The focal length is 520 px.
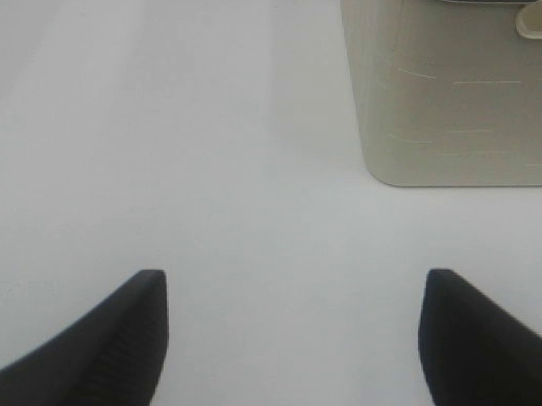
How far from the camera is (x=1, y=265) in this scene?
0.426 meters

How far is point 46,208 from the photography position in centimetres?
45.9

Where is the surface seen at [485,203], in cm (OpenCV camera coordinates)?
(19.0, 0.0, 45.7)

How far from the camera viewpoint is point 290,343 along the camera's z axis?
1.253ft

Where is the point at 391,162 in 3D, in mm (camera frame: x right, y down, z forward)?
(103, -34, 440)

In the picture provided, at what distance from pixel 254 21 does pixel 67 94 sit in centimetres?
23.4

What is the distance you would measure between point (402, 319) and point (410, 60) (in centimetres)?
18.8

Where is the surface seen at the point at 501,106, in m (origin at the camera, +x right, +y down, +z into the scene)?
(0.170, -0.071, 0.375)

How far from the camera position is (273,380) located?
0.366m

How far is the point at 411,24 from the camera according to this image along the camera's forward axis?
1.060 ft

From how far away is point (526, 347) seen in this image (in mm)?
85

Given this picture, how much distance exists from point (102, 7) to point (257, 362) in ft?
1.585

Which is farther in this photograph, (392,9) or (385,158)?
(385,158)

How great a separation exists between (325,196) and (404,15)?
0.607 feet

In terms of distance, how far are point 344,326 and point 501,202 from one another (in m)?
0.189

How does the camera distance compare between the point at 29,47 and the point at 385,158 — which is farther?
the point at 29,47

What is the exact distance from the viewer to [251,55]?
1.924 feet

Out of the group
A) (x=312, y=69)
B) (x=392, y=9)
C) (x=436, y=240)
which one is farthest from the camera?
(x=312, y=69)

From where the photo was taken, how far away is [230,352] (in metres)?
0.379

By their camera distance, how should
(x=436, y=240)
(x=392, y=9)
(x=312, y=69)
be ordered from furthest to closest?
(x=312, y=69), (x=436, y=240), (x=392, y=9)

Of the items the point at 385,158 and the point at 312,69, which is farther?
the point at 312,69

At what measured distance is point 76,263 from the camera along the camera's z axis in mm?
426

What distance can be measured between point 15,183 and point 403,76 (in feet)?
1.136
